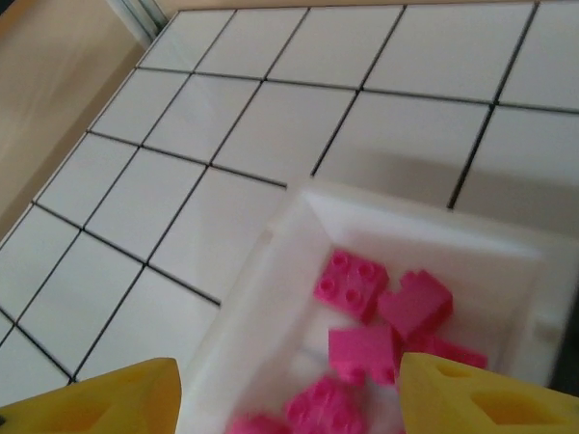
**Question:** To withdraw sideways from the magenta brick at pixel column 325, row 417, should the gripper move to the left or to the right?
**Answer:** left

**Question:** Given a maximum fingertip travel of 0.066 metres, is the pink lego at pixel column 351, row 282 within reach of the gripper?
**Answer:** no

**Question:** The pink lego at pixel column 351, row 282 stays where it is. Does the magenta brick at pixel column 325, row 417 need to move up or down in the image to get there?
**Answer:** up

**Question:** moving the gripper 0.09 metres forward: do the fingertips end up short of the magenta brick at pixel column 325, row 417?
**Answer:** no

